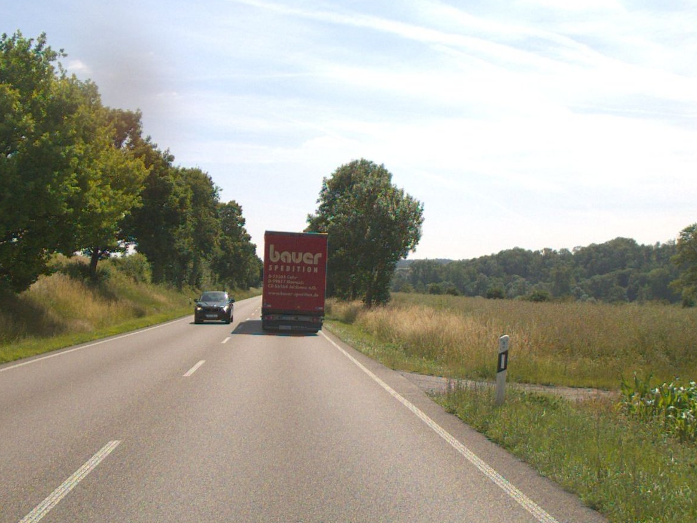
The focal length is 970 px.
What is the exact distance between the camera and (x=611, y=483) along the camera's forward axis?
725 centimetres

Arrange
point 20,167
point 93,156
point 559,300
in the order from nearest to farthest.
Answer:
point 20,167 < point 93,156 < point 559,300

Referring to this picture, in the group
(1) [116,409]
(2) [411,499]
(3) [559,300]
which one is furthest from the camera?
(3) [559,300]

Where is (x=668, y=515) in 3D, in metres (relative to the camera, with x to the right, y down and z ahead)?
(2.10, 1.59, 6.42)

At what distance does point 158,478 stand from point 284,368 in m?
12.2

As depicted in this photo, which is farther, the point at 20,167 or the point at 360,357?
the point at 20,167

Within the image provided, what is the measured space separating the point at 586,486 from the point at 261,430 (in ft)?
13.7

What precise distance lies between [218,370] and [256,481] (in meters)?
11.3

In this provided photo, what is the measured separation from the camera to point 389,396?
14.8 metres

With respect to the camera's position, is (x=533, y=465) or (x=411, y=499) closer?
(x=411, y=499)

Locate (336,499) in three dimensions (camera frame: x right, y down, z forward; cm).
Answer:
(-9, 170, 718)

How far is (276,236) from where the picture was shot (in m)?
38.0

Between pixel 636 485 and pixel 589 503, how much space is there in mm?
385

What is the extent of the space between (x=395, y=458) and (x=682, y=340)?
16.3 m

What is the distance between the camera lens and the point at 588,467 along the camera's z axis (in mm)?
8140

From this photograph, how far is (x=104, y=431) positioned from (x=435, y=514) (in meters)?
5.06

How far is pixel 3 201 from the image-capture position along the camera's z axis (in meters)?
31.0

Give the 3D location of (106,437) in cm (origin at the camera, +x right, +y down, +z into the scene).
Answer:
(-257, 177, 1008)

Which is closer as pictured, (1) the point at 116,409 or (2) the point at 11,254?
(1) the point at 116,409

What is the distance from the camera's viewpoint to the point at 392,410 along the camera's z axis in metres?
13.0

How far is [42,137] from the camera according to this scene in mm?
27833

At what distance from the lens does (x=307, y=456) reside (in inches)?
360

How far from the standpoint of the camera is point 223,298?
165ft
